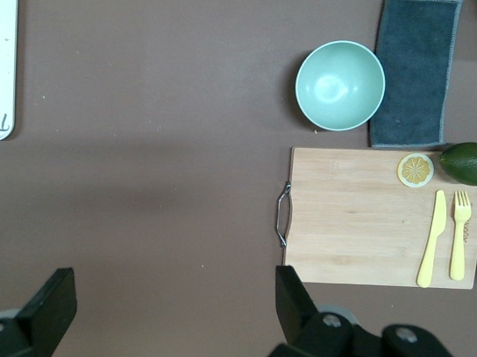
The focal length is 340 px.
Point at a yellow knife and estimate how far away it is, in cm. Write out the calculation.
Position in the image: (439, 214)
Opposite edges: (423, 287), (444, 193)
Apparent size = sqrt((444 - 423)^2 + (287 - 193)^2) = 96 px
Actual size: about 16.8 cm
Distance = focal length * actual size / apparent size = 340 * 16.8 / 96 = 59.5 cm
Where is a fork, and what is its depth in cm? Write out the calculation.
Position in the image: (463, 210)
Opposite edges: (457, 280), (464, 191)
Apparent size = sqrt((464 - 457)^2 + (280 - 191)^2) = 89 px
Actual size: about 15.7 cm
Distance = focal length * actual size / apparent size = 340 * 15.7 / 89 = 60.0 cm
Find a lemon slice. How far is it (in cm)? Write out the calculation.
Position in the image: (416, 169)
Opposite edges: (397, 170), (433, 170)
Apparent size = 433 - 397 = 36 px
Actual size: about 6.0 cm
Distance = focal length * actual size / apparent size = 340 * 6.0 / 36 = 56.7 cm
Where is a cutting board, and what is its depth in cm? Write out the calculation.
Position in the image: (358, 230)
Opposite edges: (379, 285), (385, 150)
Apparent size = sqrt((385 - 379)^2 + (285 - 150)^2) = 135 px
Actual size: about 23.8 cm
Distance = focal length * actual size / apparent size = 340 * 23.8 / 135 = 59.9 cm
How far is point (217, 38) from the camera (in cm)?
55.1
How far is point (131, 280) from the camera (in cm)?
60.4
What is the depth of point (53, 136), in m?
0.575
